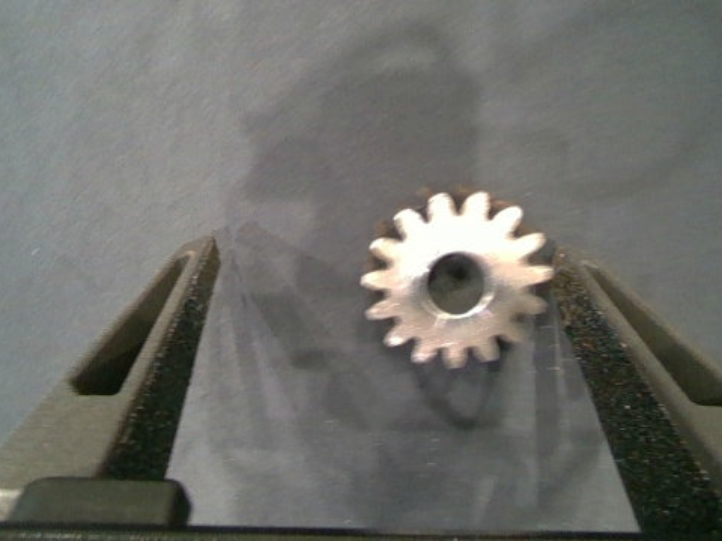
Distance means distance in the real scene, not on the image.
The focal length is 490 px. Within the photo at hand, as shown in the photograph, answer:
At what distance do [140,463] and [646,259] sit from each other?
136 mm

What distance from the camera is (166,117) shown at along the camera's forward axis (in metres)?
0.13

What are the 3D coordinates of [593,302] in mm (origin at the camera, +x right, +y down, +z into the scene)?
(48, 7, 102)

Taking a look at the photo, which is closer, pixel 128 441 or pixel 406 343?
pixel 128 441

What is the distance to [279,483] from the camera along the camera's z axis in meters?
0.16

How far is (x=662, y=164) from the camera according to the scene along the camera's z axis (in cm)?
13.4

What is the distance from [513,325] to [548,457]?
6.2 centimetres

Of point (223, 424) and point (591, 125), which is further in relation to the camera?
point (223, 424)

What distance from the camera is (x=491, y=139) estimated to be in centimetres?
13.1

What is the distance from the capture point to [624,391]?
90mm

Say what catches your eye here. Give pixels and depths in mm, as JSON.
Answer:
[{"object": "dark mat", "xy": [42, 136], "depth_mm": 130}]

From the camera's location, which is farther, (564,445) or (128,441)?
(564,445)

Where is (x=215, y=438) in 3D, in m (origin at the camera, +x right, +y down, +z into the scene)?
(-0.047, 0.054, 0.154)

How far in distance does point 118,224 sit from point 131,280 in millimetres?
17

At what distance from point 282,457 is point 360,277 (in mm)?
65

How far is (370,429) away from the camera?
15.4cm

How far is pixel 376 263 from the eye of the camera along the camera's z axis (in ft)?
0.42

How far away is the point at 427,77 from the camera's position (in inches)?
5.01
